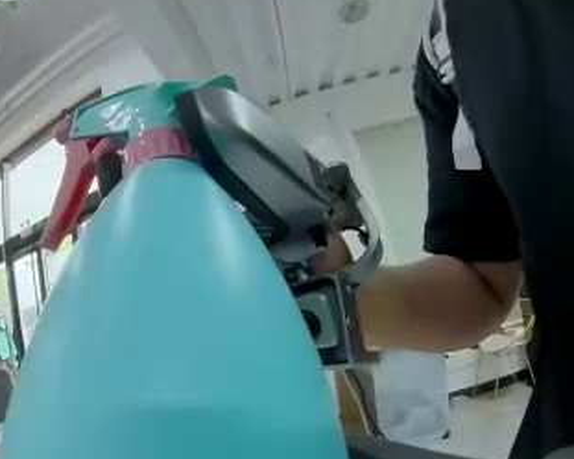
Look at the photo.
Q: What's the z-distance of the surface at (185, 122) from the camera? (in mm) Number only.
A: 102
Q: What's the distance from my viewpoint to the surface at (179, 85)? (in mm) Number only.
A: 127
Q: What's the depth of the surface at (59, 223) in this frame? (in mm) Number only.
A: 123
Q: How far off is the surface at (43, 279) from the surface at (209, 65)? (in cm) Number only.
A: 308.6
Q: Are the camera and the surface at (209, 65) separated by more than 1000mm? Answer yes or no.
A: Yes
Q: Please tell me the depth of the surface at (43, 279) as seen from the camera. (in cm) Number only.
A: 251.1
